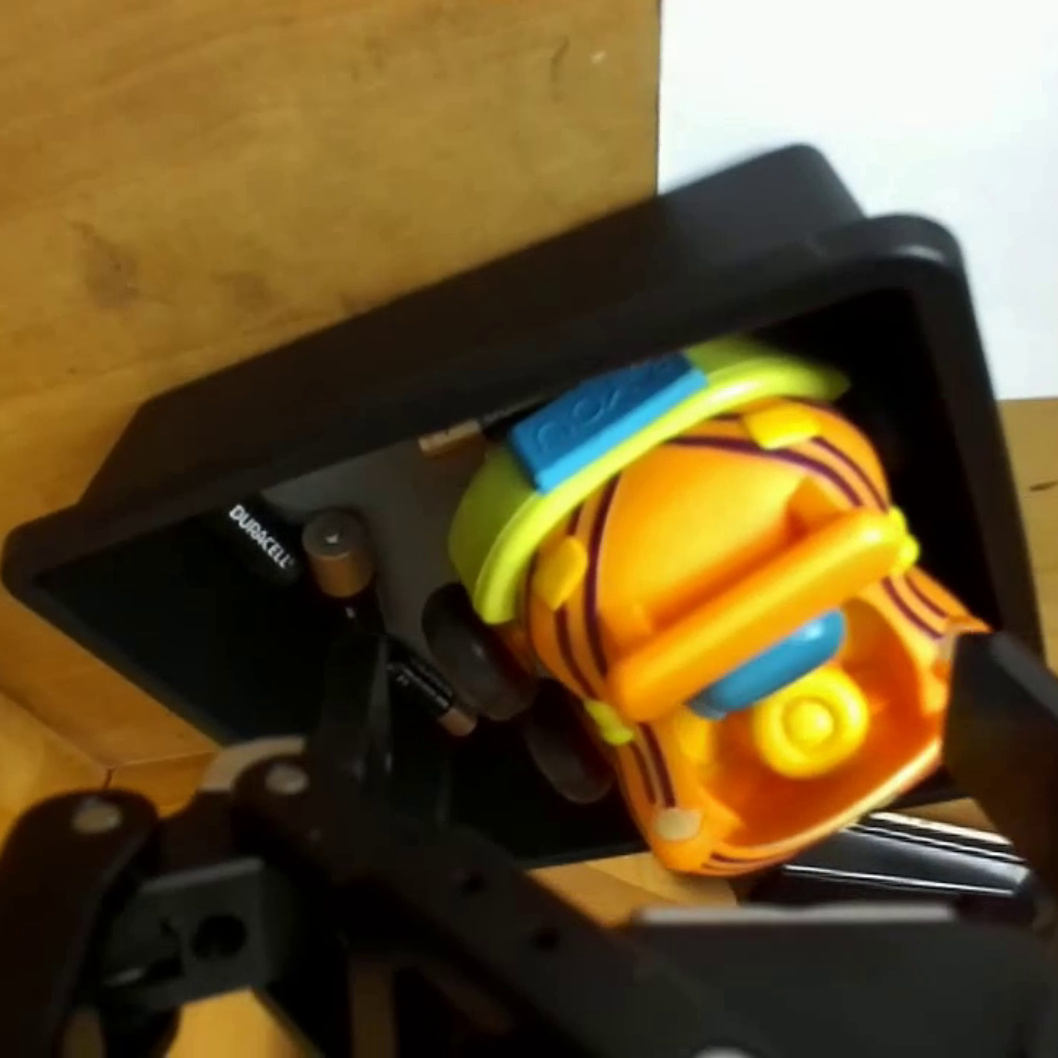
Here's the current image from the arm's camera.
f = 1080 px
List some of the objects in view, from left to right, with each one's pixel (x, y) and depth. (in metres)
1. Duracell battery: [262, 540]; 0.243 m
2. Duracell battery: [337, 547]; 0.245 m
3. Duracell battery: [476, 432]; 0.214 m
4. orange toy car: [732, 594]; 0.160 m
5. black plastic bin: [773, 249]; 0.143 m

